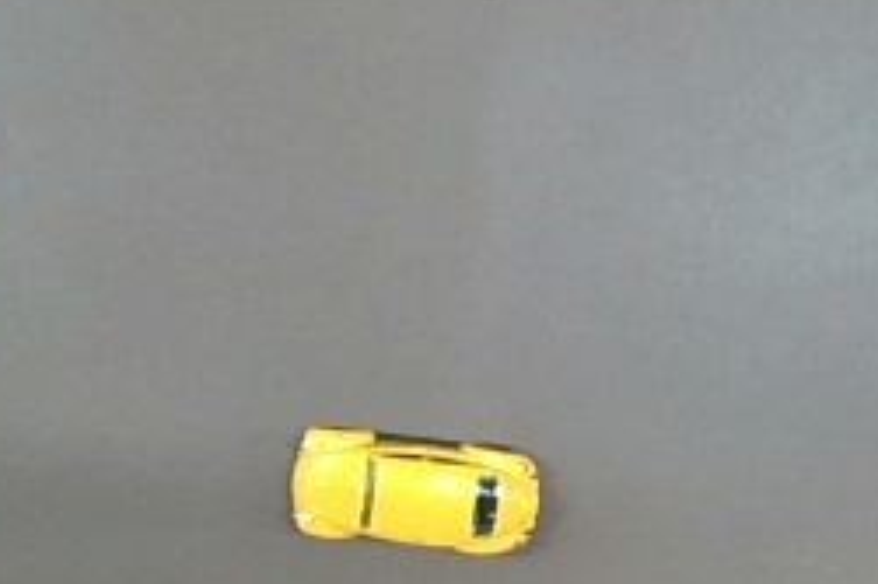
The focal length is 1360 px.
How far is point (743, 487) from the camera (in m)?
0.60
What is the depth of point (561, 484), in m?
0.60
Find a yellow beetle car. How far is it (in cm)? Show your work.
Location: (362, 484)
Endpoints: (291, 478), (535, 505)
Span in the image = √((535 - 291)² + (505 - 478)²) = 245 px
Real span ≈ 10.2 cm
Distance from the camera = focal length · real span / span in the image = 1360 · 10.2 / 245 = 56.6 cm
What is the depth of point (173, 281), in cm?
60.1
